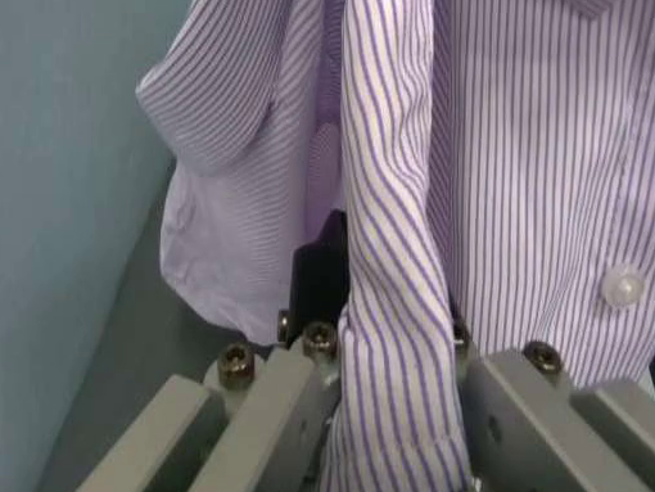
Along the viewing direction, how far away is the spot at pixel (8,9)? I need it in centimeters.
42.2 centimeters from the camera.
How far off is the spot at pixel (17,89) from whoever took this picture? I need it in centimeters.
I'd estimate 43.6 centimeters.
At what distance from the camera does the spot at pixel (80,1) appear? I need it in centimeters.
Its depth is about 51.0 centimeters.
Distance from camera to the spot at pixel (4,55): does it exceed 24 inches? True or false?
False.
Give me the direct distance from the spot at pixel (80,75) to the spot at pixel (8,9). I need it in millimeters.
Just about 100 millimeters.
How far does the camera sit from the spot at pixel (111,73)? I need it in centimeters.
That's 56.8 centimeters.
